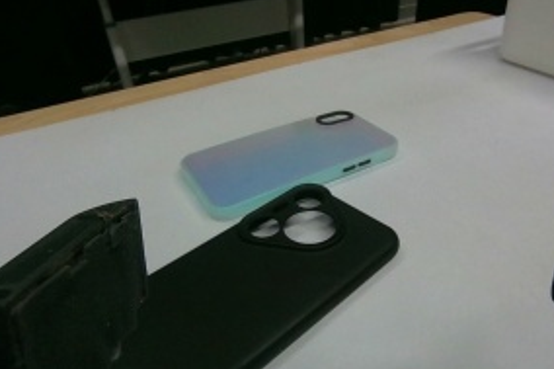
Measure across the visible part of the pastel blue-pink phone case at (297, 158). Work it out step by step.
Real span: about 14.8 cm
Opposite edges: (192, 193), (383, 130)
Span in pixels = sqrt((383 - 192)^2 + (193 - 130)^2) = 201 px
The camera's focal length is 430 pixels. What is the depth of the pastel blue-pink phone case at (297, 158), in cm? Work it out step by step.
Depth = focal length * real span / span in pixels = 430 * 14.8 / 201 = 31.7 cm
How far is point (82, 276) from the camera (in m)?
0.07
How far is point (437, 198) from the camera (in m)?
0.27
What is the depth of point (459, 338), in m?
0.19
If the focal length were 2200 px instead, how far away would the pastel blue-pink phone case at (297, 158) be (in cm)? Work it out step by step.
Depth = focal length * real span / span in pixels = 2200 * 14.8 / 201 = 162.0 cm
